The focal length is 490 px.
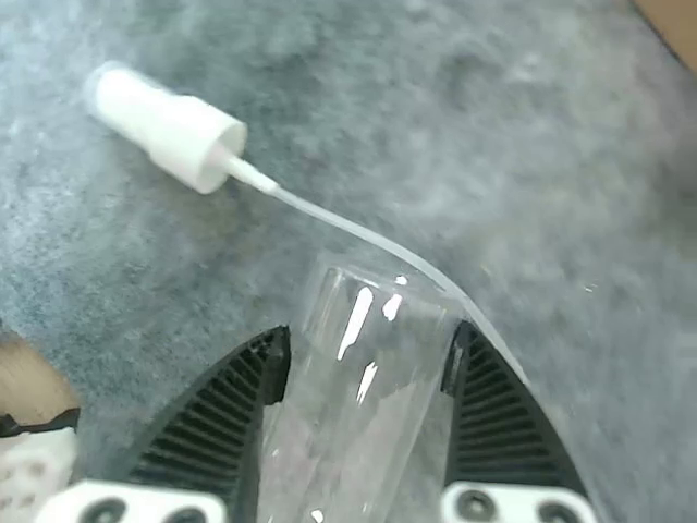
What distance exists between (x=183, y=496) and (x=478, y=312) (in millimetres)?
115

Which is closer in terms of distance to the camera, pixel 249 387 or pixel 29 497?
pixel 249 387

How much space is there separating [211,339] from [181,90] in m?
0.087

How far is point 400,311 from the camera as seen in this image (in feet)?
0.551

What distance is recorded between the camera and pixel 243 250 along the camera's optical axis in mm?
171

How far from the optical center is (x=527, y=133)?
0.540ft

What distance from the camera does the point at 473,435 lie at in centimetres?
9.4

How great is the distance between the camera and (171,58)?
0.562 feet

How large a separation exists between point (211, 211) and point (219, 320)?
0.125 feet

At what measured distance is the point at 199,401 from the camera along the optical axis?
99 millimetres

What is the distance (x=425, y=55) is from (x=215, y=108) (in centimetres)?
7.3

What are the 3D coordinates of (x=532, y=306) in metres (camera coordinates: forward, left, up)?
(0.165, -0.058, -0.015)

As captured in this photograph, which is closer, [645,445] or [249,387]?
[249,387]

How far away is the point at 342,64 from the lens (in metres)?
0.168

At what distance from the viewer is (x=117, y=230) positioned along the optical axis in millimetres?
174

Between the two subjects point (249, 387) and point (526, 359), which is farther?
point (526, 359)

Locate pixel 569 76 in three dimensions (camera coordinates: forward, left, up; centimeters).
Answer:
(16.4, -7.0, 6.2)

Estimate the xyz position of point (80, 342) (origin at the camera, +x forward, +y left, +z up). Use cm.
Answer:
(17.5, 9.9, -2.8)

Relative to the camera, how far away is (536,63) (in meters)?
0.165

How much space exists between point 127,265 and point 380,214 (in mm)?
91

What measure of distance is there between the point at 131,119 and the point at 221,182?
0.114 feet
